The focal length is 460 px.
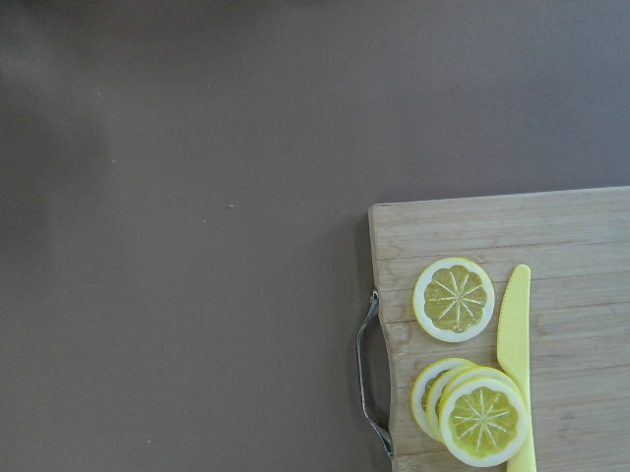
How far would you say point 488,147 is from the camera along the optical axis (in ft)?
1.16

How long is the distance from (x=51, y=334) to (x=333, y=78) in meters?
0.28

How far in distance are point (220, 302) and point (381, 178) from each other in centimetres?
15.0

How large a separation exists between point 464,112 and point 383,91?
0.212ft

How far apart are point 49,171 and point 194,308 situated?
14.3 cm

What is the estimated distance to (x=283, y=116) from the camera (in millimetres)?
343

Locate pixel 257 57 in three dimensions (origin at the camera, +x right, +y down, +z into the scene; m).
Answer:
(-0.044, -0.137, 0.345)

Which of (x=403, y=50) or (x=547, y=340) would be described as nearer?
(x=547, y=340)

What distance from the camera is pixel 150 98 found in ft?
1.10

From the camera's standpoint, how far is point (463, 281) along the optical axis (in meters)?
0.32

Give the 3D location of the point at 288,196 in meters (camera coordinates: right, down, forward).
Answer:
(-0.020, -0.031, 0.338)

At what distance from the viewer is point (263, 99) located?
343mm

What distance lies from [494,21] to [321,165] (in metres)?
0.18

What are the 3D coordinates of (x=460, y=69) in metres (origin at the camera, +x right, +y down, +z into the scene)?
(0.113, -0.132, 0.356)

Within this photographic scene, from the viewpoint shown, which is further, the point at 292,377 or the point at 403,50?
the point at 403,50

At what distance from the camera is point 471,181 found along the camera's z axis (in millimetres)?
348

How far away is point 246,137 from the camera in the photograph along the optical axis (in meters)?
0.34

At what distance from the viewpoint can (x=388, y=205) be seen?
325 mm

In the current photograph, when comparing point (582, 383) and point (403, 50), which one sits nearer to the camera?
point (582, 383)

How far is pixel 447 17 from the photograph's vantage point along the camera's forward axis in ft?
1.18

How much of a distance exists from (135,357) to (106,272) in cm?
6.3
